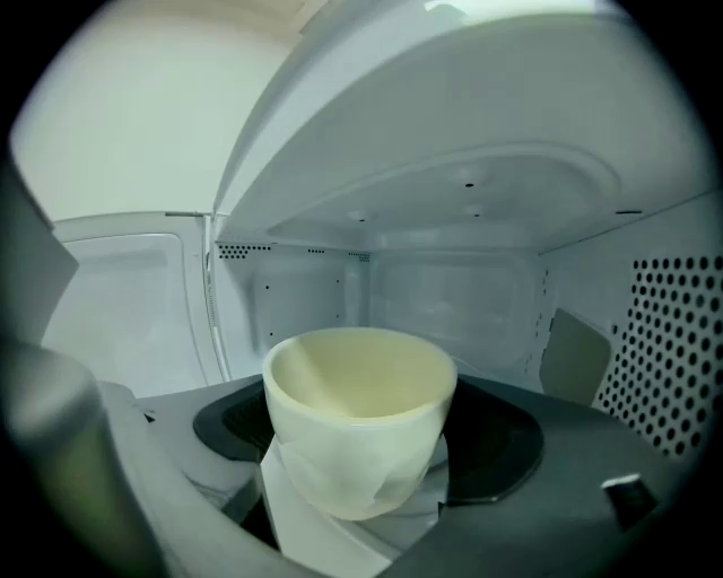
What distance is the cup seen at 362,378 from the camera at, in centimetres? Return JSON.
Answer:
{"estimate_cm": 11.2}
Which one is farther, camera-wise: the spot at pixel 242,375 or the spot at pixel 225,260? Return JSON.
Answer:
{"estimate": "spot at pixel 242,375"}
Depth check: is the spot at pixel 279,309 in front of the spot at pixel 228,271 from the camera's point of view? Return JSON.
Answer:
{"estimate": false}
Estimate, in the real 3D scene, the distance from the cup seen at 362,378 to the spot at pixel 242,375. I need it in centimetres. Return JSON.
Answer:
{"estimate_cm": 18.6}
the spot at pixel 354,391 vs the spot at pixel 235,353, which is further away
Return JSON.
Answer:
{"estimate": "spot at pixel 235,353"}
